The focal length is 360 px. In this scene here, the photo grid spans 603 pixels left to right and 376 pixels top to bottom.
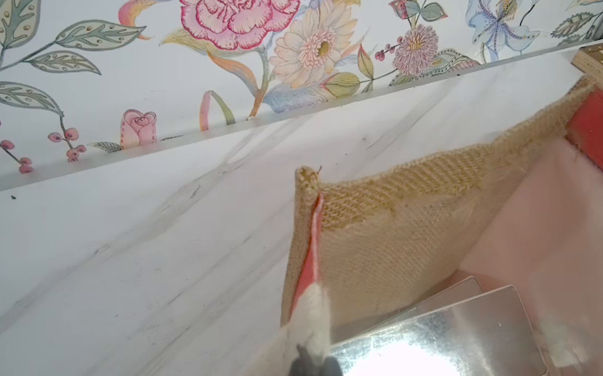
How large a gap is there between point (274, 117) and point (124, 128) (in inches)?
7.88

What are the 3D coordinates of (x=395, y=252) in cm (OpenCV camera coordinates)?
(5.2, 3.3, 19.7)

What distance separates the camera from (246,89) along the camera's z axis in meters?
0.508

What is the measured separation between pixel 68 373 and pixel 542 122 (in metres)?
0.390

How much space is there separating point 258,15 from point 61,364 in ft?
1.302

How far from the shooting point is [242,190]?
0.443 metres

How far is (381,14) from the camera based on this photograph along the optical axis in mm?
516

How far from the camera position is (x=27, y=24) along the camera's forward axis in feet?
1.216

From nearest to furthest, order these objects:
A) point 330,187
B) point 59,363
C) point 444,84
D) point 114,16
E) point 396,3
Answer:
point 330,187
point 59,363
point 114,16
point 396,3
point 444,84

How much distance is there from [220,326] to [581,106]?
31.7 cm

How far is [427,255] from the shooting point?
0.744ft

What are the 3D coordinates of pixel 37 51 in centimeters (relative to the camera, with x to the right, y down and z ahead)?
(-27.6, -13.5, 38.9)

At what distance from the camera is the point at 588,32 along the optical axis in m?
0.717

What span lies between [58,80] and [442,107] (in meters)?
0.505

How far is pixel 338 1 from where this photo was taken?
1.565ft

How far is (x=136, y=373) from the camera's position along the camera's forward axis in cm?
32.2

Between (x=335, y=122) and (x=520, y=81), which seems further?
(x=520, y=81)

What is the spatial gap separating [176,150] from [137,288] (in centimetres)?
18.0

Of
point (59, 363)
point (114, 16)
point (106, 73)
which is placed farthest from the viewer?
point (106, 73)

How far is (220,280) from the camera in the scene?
37.3 cm

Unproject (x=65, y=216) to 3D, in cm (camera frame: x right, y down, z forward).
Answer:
(-26.1, 2.9, 41.7)

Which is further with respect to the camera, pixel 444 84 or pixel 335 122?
pixel 444 84
